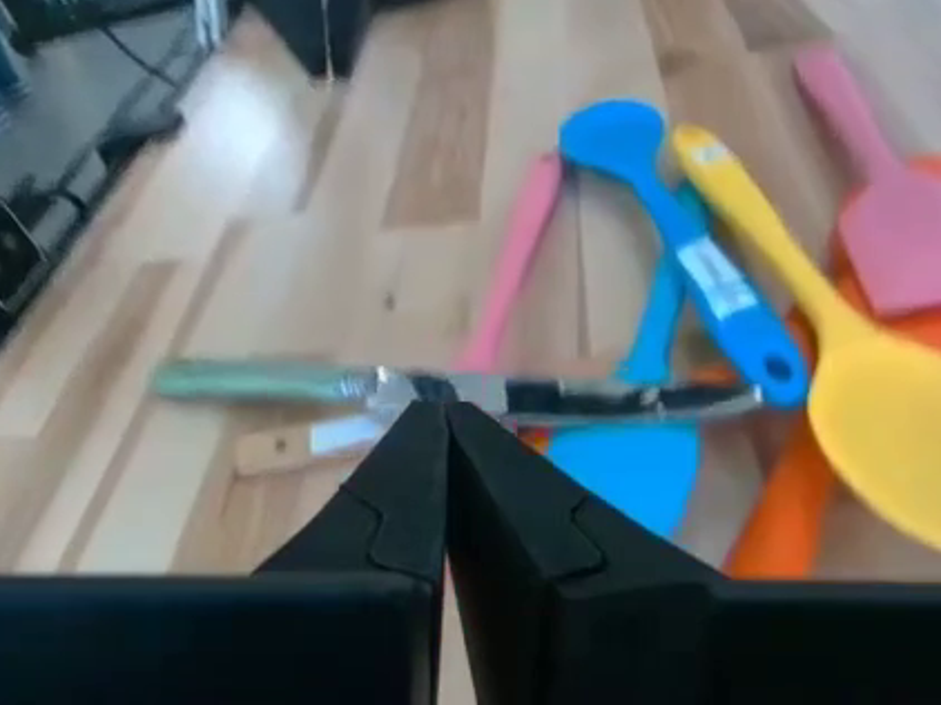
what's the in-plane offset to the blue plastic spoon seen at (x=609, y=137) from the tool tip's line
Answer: right 3 inches; up 1 inch
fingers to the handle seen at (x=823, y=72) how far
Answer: 12 inches
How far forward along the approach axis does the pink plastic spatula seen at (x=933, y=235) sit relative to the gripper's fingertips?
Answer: 4 inches
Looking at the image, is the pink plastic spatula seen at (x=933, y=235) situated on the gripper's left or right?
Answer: right
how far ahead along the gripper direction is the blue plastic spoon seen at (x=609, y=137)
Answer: 9 inches
